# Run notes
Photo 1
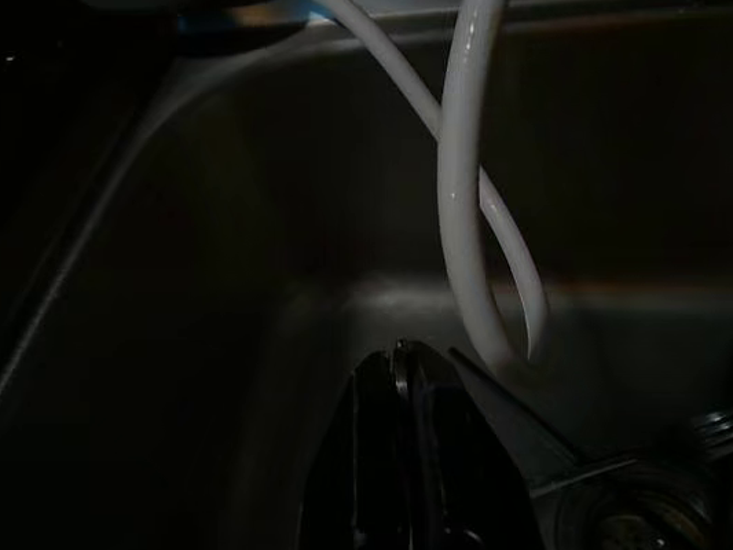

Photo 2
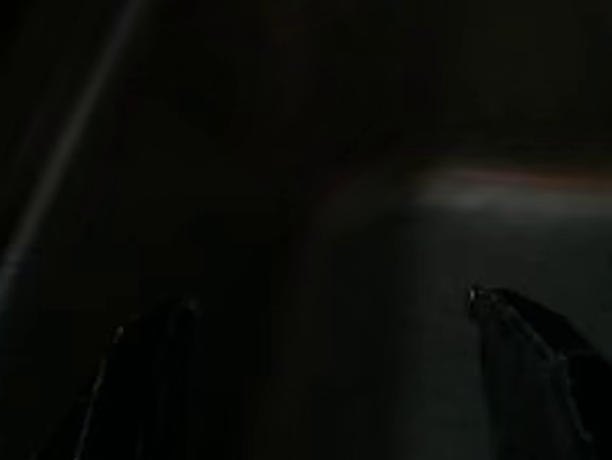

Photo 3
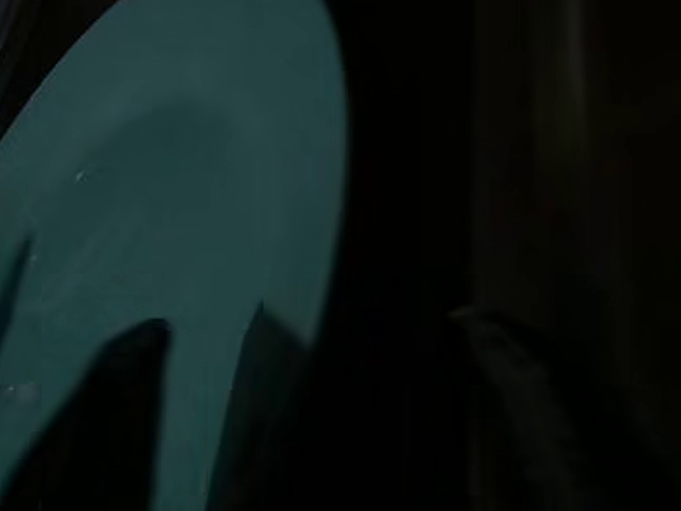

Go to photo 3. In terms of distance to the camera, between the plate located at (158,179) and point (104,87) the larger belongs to point (104,87).
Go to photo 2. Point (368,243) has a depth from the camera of 32 cm.
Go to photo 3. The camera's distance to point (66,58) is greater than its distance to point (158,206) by 5 cm.
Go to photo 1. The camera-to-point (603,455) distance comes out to 33 cm.
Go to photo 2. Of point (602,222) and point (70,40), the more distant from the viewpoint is point (602,222).
